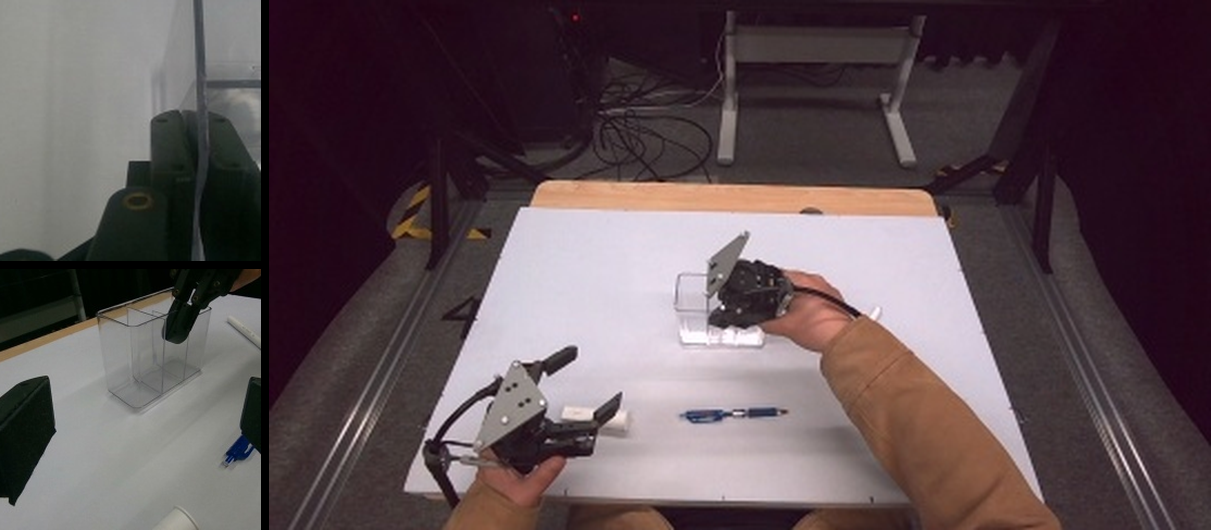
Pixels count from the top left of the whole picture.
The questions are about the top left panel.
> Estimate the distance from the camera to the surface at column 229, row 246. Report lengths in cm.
~7.6 centimeters
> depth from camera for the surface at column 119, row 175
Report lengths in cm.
~17.9 centimeters
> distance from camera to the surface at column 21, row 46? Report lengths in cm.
~18.8 centimeters
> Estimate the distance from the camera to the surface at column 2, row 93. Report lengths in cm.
~18.2 centimeters
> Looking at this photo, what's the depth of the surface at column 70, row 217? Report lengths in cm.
~17.3 centimeters
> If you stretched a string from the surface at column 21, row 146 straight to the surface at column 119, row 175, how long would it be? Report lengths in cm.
~4.9 centimeters
